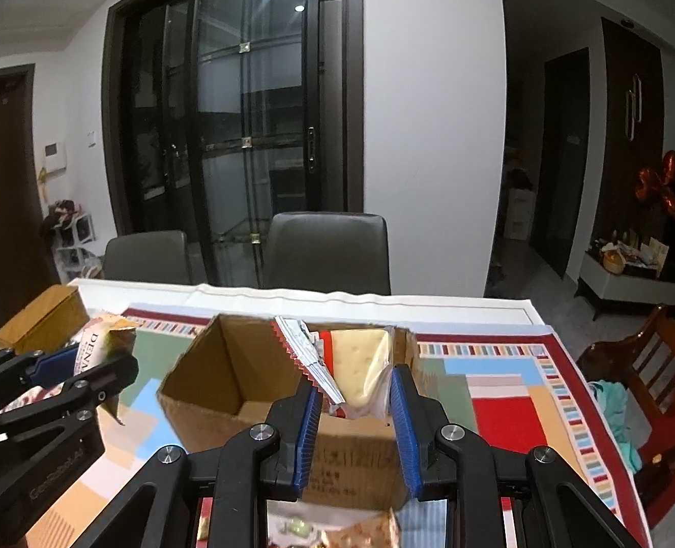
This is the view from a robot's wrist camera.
<question>Check if the spot at pixel (354, 97) is closer to camera than the spot at pixel (386, 461). (Y/N)</question>
<answer>N.</answer>
<question>Check if the spot at pixel (450, 271) is closer to camera than the spot at pixel (245, 371). (Y/N)</question>
<answer>N.</answer>
<question>Check if the spot at pixel (210, 50) is closer to camera than the spot at pixel (407, 421). (Y/N)</question>
<answer>N.</answer>
<question>How much distance separates the camera from the spot at pixel (429, 105)? In centimetres, please. Roughly is fine. Number only.</question>
<answer>110</answer>
<question>Measure the spot at pixel (354, 97) to the spot at pixel (450, 271), straight line. In centimetres, please. Roughly is fine. Number only.</question>
<answer>88</answer>
<question>How far would I have to move to get from the spot at pixel (210, 50) to the spot at pixel (429, 105) in a straight line? In centimetres, please. Roughly is fine. Number only.</question>
<answer>114</answer>
